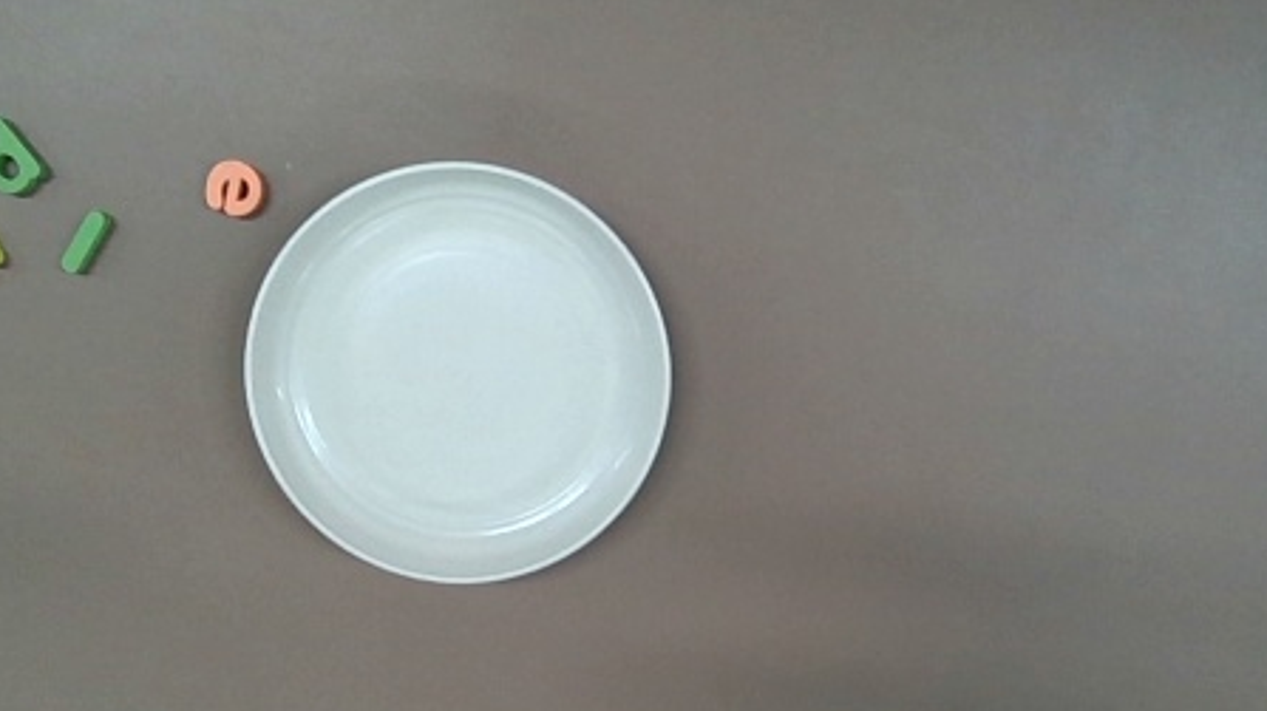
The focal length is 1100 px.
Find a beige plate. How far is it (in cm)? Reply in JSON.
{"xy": [454, 369], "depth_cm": 53.2}
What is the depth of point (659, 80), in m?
0.507
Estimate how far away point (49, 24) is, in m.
0.497
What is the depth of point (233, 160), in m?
0.511
